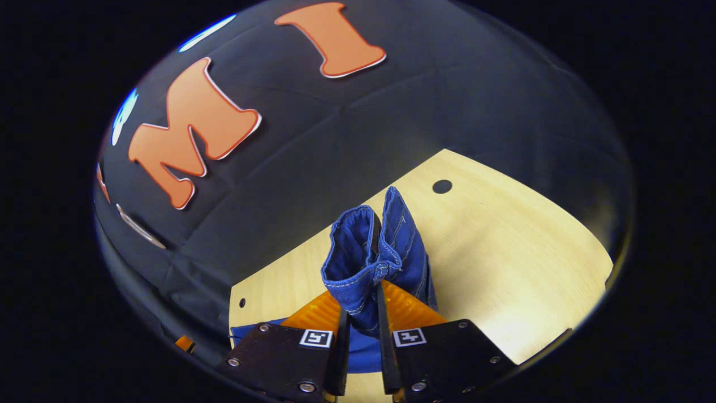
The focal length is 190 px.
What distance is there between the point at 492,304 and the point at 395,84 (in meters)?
0.549

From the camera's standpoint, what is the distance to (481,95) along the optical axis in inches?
15.44

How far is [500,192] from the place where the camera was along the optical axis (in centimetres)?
33.1

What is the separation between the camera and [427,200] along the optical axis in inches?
17.72

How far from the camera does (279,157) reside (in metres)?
0.365

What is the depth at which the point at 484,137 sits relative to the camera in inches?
19.41

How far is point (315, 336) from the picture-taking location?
6.0 cm

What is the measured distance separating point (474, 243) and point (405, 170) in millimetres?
344

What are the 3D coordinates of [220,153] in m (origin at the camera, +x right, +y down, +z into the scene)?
(-0.294, -0.120, 0.292)

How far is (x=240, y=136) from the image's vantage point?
0.292 metres

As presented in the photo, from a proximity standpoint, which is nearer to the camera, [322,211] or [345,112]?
[345,112]

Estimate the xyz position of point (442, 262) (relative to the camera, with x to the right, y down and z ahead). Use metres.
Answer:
(0.164, 0.133, 0.304)

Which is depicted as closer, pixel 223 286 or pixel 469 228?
pixel 469 228

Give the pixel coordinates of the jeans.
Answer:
(358, 247)

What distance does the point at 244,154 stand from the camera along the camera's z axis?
322 mm

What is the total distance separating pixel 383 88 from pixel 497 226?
0.427 meters

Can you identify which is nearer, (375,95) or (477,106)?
(375,95)

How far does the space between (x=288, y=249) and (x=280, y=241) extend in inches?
2.44

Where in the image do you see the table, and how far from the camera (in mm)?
(505, 251), 238 mm
